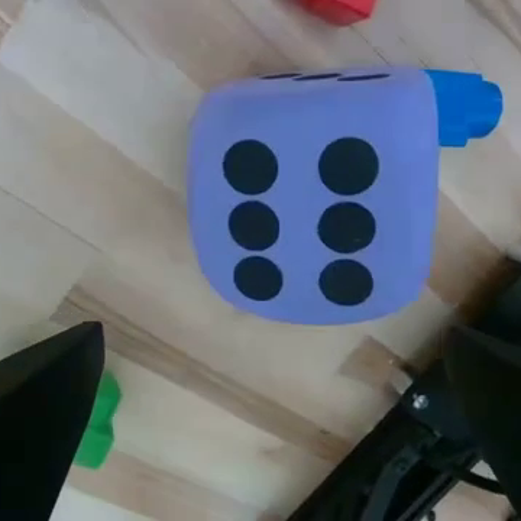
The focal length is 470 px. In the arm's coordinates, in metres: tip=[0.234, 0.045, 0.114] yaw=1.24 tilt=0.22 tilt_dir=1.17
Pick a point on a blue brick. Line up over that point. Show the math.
Blue brick: at (465, 106)
Going straight down, the gripper lands at: (231, 261)
Error right in the picture ≈ 0.116 m
Error up in the picture ≈ 0.046 m
Picture right, in the arm's axes = (cos(yaw), sin(yaw)) = (cos(1.24), sin(1.24)) = (0.325, 0.946)
Picture up, in the arm's axes = (-sin(yaw), cos(yaw)) = (-0.946, 0.325)
Move = error right · picture right + error up · picture up = 0.116 · (0.325, 0.946) + 0.046 · (-0.946, 0.325) = (-0.006, 0.125) m
Target = tip + move = (0.234, 0.045) + (-0.006, 0.125) = (0.228, 0.170) m
Length of the move = √((-0.006)² + 0.125²) = 0.125 m
Lined up already (within 0.02 m)? 0.125 ≥ 0.02, so no
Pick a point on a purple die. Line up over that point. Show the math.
Purple die: at (313, 196)
Going straight down, the gripper lands at: (231, 261)
Error right in the picture ≈ 0.022 m
Error up in the picture ≈ 0.025 m
Picture right, in the arm's axes = (cos(yaw), sin(yaw)) = (cos(1.24), sin(1.24)) = (0.325, 0.946)
Picture up, in the arm's axes = (-sin(yaw), cos(yaw)) = (-0.946, 0.325)
Move = error right · picture right + error up · picture up = 0.022 · (0.325, 0.946) + 0.025 · (-0.946, 0.325) = (-0.017, 0.029) m
Target = tip + move = (0.234, 0.045) + (-0.017, 0.029) = (0.217, 0.074) m
Length of the move = √((-0.017)² + 0.029²) = 0.034 m
Lined up already (within 0.02 m)? 0.034 ≥ 0.02, so no
